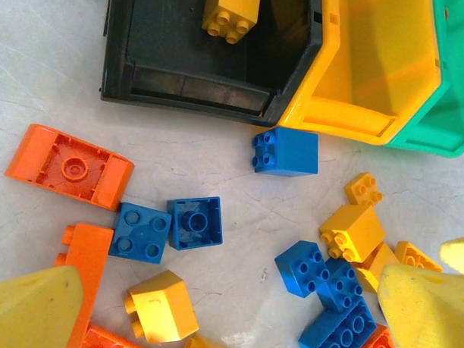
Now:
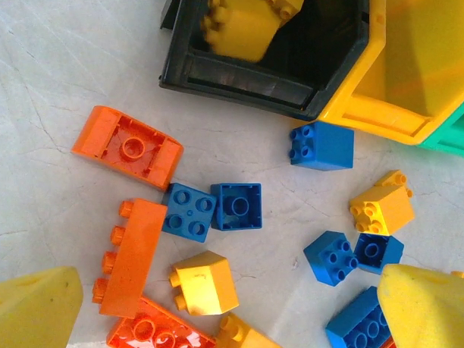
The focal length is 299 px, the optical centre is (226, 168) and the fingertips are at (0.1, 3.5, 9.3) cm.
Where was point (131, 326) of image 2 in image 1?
out of view
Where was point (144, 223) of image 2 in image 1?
[88, 249]
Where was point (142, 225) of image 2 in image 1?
[86, 251]
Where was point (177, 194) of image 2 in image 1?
[126, 215]
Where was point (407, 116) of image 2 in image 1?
[371, 116]
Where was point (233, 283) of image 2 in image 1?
[191, 306]
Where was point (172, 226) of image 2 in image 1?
[122, 249]
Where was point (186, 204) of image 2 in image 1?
[137, 224]
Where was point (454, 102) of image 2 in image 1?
[418, 100]
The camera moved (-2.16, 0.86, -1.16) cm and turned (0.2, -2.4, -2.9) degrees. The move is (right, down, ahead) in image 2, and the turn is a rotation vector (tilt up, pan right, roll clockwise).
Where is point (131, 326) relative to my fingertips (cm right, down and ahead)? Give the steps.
Same point in image 1: out of view, so can't triangulate
Estimated depth: about 17.9 cm
Right of the camera: about -5.8 cm
Down from the camera: about 9.6 cm
Offset = (right, down, depth) - fingertips = (-5.8, 9.6, 17.9) - (0.1, 3.5, 9.3) = (-5.9, 6.1, 8.6) cm
Between the fingers? no
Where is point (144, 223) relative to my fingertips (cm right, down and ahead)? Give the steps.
Same point in image 1: (88, 249)
Lens distortion: small
Corrected for the turn = (88, 249) rotated by (-0.2, 2.4, 2.9) degrees = (99, 242)
Disparity in x = 99 - 144 = -45 px
Pixels from centre = 99 - 226 = -127 px
Depth = (focal length * move right - pixels from centre * move ahead) / disparity = (299 * (-2.16) - (-127) * (-1.16)) / (-45) = (-645.84 - 147.32) / (-45) = -793.16 / (-45) = 17.6 cm
Right of the camera = (x - centre x) * depth / focal length = (144 - 226) * 17.6 / 299 = -4.8 cm
Down from the camera = (y - centre y) * depth / focal length = (223 - 168) * 17.6 / 299 = 3.2 cm
Offset = (right, down, depth) - fingertips = (-4.8, 3.2, 17.6) - (0.1, 3.5, 9.3) = (-4.9, -0.3, 8.3) cm
Between the fingers? no
